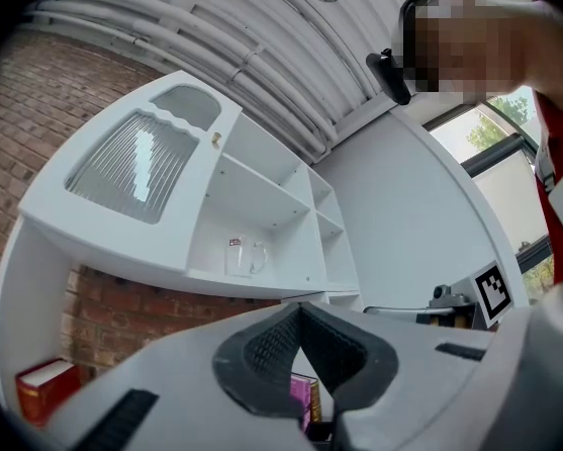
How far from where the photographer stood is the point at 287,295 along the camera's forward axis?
1.643 ft

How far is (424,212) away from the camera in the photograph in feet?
2.405

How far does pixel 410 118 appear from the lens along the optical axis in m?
0.922

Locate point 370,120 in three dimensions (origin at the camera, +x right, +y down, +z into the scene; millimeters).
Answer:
(899, -1100, 1249)

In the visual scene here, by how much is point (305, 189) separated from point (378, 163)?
35.22 inches

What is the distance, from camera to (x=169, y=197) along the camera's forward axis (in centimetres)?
24.6

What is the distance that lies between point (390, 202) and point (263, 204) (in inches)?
36.21

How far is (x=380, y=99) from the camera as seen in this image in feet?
3.639

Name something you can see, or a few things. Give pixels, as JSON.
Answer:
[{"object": "clear glass cup", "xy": [241, 258]}]

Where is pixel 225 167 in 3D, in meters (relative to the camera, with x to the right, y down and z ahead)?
(-0.166, -0.172, 0.429)

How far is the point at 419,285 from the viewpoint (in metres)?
0.636

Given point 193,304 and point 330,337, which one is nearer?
point 330,337

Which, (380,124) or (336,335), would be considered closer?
(336,335)

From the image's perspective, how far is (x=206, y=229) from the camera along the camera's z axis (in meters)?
0.527

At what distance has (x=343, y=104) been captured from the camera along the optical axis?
4.301 ft

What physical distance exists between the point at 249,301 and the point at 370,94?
207.5 cm

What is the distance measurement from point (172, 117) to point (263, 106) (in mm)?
1034

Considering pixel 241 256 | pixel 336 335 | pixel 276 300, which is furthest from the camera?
pixel 276 300
